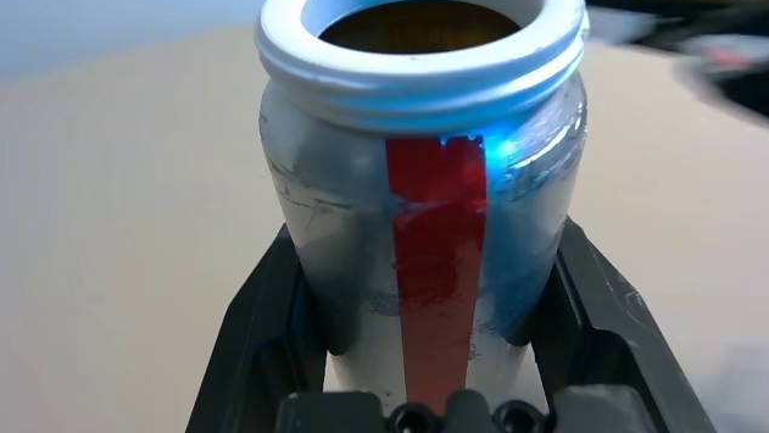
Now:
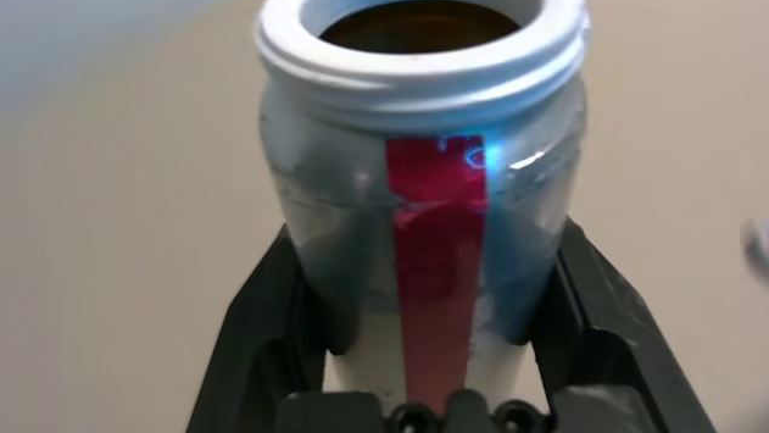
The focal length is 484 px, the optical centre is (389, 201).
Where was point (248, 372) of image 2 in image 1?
on the gripper
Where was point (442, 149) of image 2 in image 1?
moved
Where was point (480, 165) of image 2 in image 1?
moved
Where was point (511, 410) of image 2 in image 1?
on the gripper
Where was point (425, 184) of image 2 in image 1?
moved
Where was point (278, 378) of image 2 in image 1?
on the gripper
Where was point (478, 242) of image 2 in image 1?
on the gripper
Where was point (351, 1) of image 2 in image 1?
moved
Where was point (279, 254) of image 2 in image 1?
on the gripper
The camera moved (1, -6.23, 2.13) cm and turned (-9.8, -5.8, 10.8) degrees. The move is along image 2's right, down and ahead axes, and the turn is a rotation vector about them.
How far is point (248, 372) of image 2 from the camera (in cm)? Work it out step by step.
Match in image 1: it moves with the camera, so can't triangulate
Depth ~ 7.2 cm
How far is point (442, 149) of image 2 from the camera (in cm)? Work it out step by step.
Match in image 1: it moved, so can't triangulate
Depth ~ 6.3 cm
